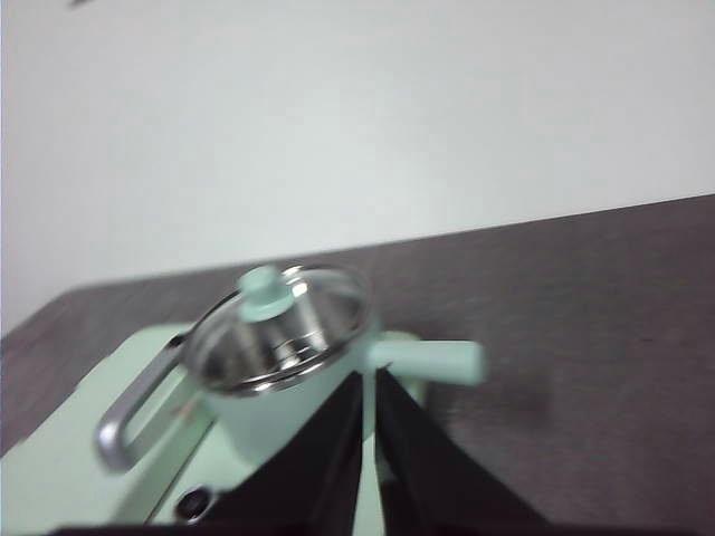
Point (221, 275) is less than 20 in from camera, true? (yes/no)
No.
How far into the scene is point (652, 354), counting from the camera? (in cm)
Roughly 46.3 cm.
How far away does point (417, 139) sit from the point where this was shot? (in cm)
Roughly 73.7 cm.
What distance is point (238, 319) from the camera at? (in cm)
Roughly 45.7 cm.
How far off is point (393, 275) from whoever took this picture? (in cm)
Roughly 72.7 cm.
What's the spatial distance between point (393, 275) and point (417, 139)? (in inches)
Roughly 8.0 in.
